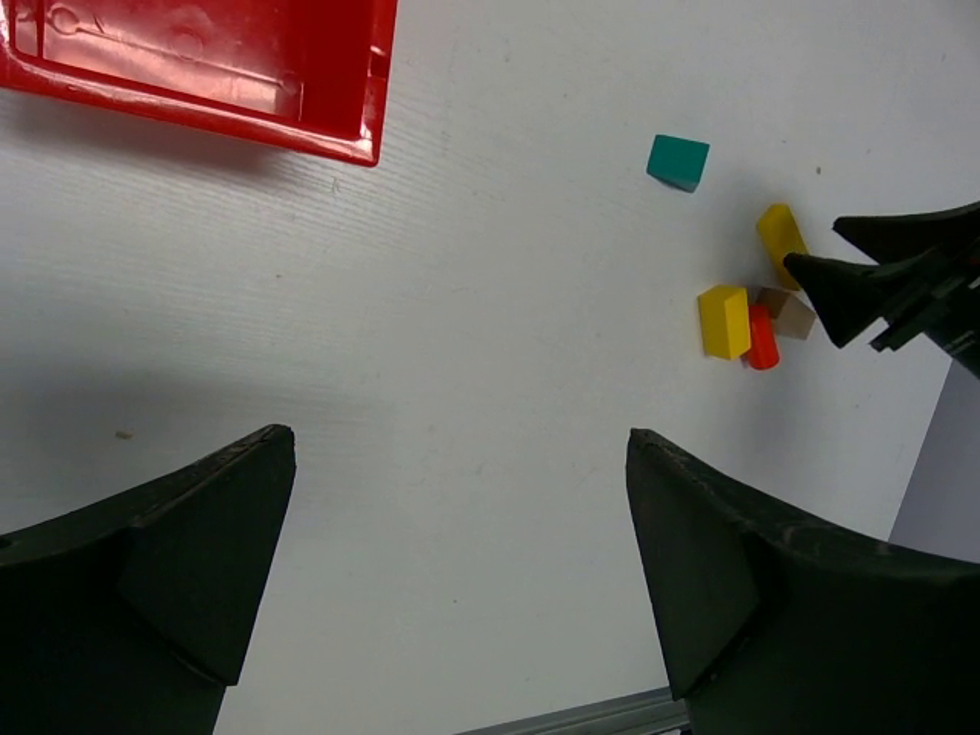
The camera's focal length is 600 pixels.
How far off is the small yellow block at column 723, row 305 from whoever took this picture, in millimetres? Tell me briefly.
Somewhere near 436 mm.
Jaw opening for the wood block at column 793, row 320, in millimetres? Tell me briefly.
Close to 29 mm.
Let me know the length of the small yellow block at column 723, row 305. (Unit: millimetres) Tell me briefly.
Maybe 55 mm.
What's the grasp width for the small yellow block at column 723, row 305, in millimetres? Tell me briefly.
33 mm wide.
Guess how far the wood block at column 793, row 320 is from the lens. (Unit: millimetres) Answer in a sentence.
Its depth is about 483 mm.
